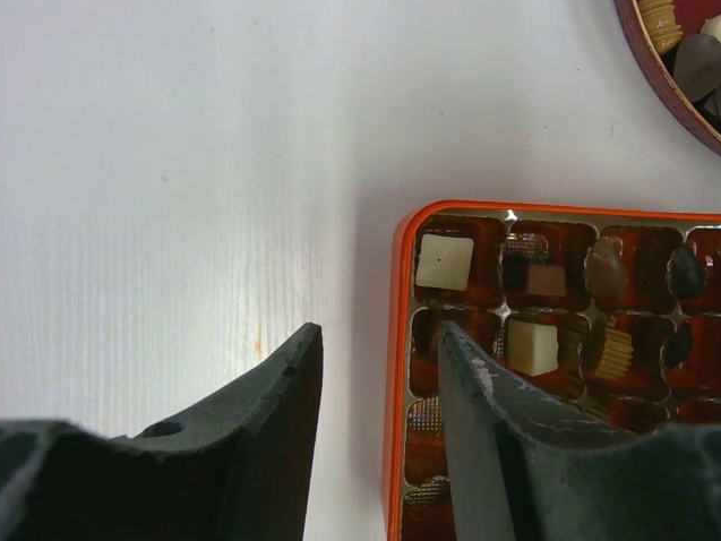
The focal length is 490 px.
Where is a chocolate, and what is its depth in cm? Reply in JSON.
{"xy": [703, 57], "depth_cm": 25.1}
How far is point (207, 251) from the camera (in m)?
0.26
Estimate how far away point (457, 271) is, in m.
0.25
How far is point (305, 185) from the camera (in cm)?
26.1
